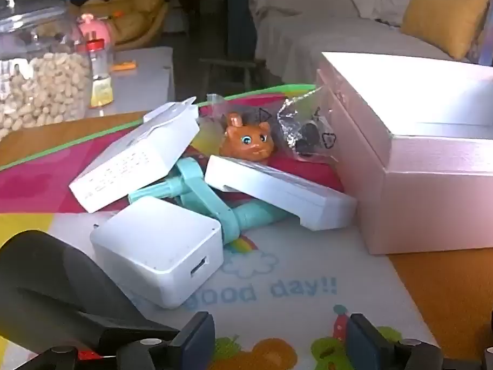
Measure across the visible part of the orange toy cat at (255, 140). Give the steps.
Actual size ≈ 3.2 cm
Edge pixels: (226, 133), (274, 145)
Size in pixels = √((274 − 226)² + (145 − 133)²) = 49 px
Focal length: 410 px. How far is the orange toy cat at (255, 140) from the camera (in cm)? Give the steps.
Depth = focal length × actual size / size in pixels = 410 × 3.2 / 49 = 26.8 cm
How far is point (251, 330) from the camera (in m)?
0.169
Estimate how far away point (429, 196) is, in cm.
19.4
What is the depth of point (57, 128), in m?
0.380
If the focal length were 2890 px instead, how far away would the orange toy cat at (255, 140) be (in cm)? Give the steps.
Depth = focal length × actual size / size in pixels = 2890 × 3.2 / 49 = 188.7 cm
